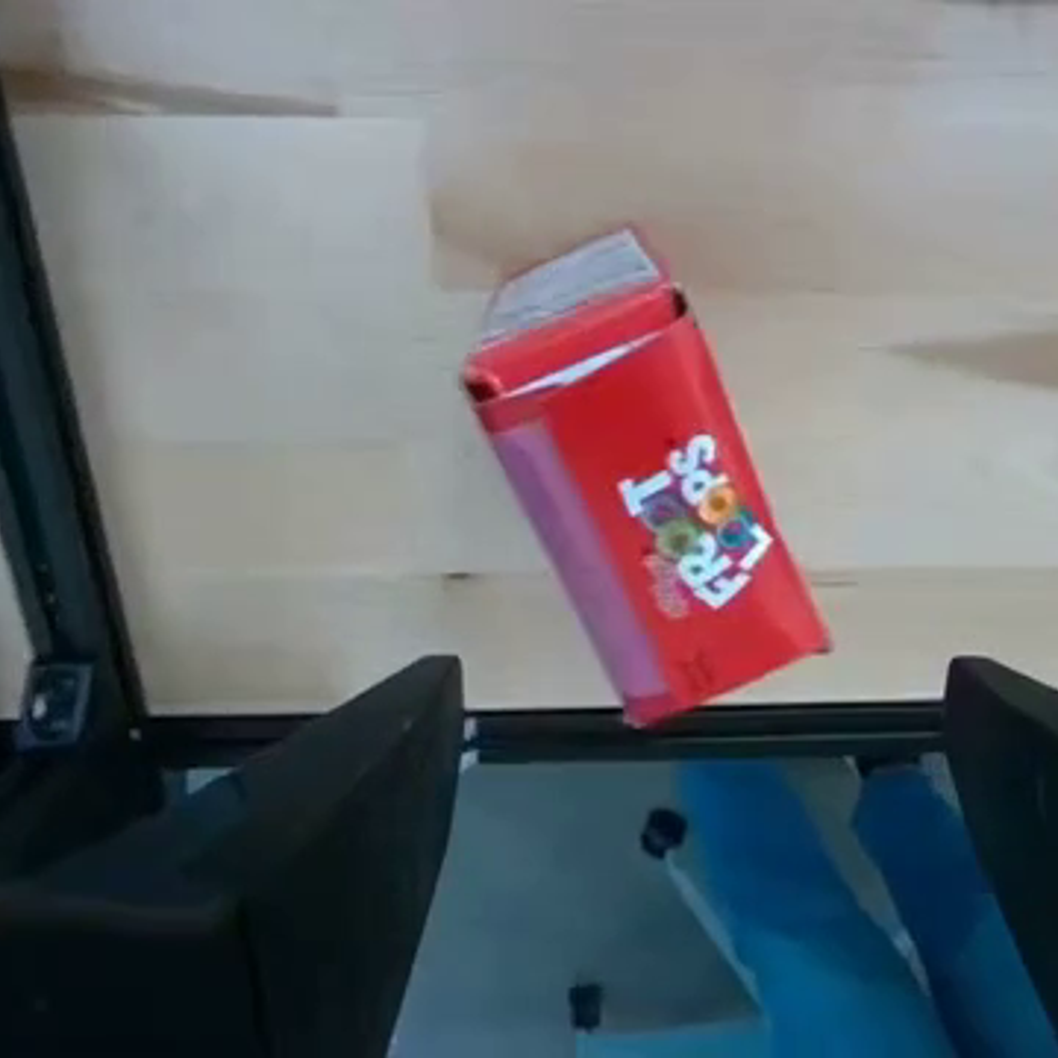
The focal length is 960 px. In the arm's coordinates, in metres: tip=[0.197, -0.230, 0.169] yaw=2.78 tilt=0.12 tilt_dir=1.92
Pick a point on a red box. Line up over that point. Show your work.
Red box: pixel (595, 383)
Where the gripper would land: (665, 514)
Gap right in the image ≈ -0.012 m
Gap up in the image ≈ 0.022 m
Image right, in the arm's axes = (cos(yaw), sin(yaw)) = (cos(2.78), sin(2.78)) = (-0.935, 0.354)
Image up, in the arm's axes = (-sin(yaw), cos(yaw)) = (-0.354, -0.935)
Move = gap right × image right + gap up × image up = -0.012 × (-0.935, 0.354) + 0.022 × (-0.354, -0.935) = (0.003, -0.025) m
Goal = tip + move = (0.197, -0.230) + (0.003, -0.025) = (0.200, -0.255) m
Length of the move = √(0.003² + (-0.025)²) = 0.025 m
Lined up already (within 0.02 m)? 0.025 ≥ 0.02, so no
